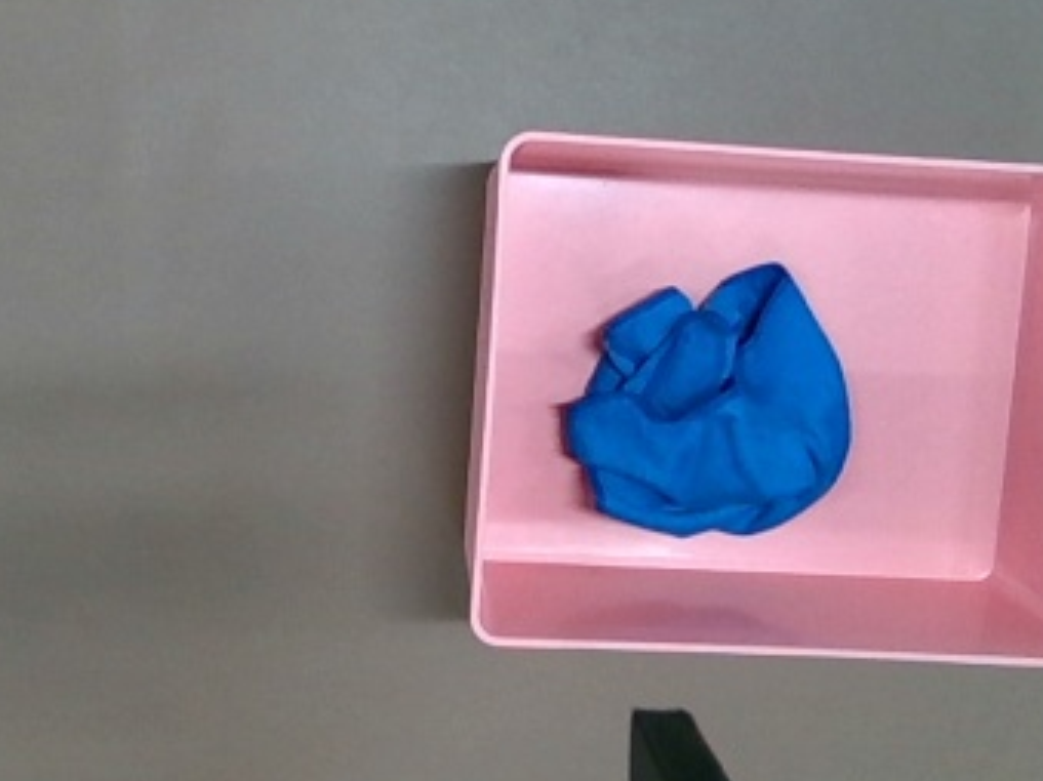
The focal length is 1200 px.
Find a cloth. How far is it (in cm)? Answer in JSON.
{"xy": [709, 422], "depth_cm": 62.4}
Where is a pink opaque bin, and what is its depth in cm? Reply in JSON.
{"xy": [989, 296], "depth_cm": 65.6}
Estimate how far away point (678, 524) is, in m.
0.64
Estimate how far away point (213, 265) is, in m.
0.64
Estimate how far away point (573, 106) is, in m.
0.64
